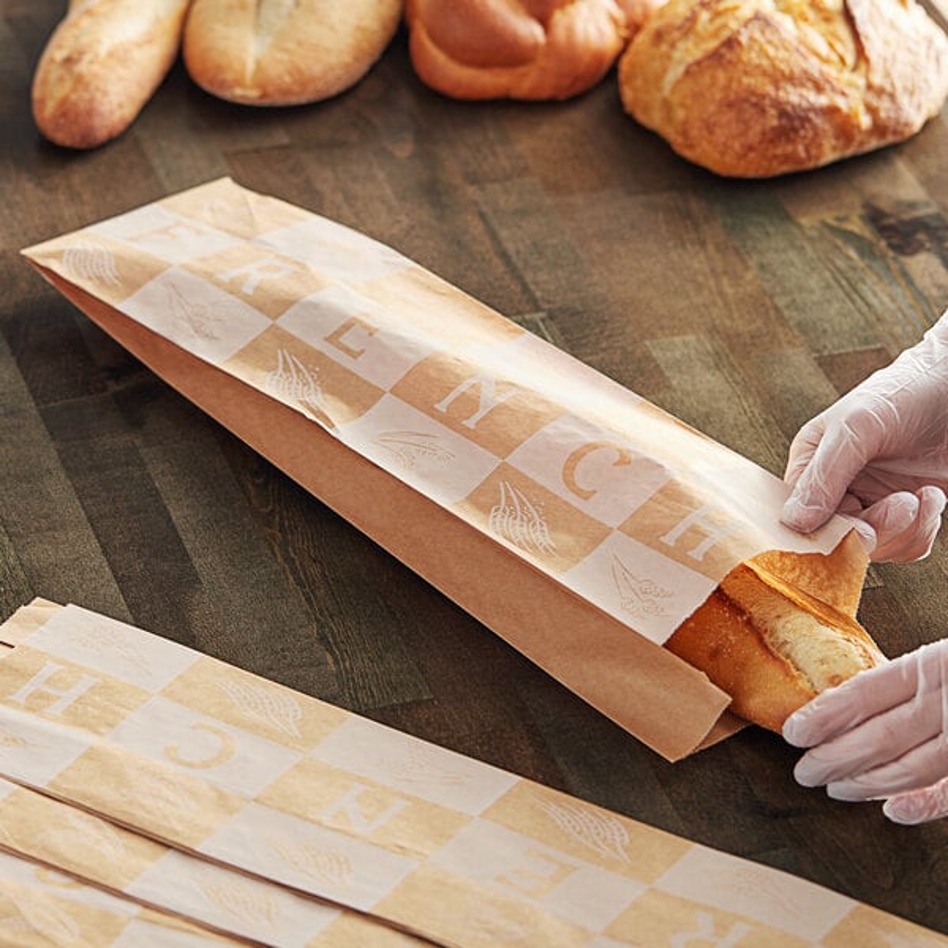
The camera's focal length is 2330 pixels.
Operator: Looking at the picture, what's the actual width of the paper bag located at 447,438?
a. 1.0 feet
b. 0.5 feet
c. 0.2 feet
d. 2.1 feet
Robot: b.
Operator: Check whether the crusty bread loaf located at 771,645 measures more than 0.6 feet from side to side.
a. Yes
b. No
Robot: b.
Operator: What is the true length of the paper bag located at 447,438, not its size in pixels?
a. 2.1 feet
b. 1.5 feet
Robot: b.
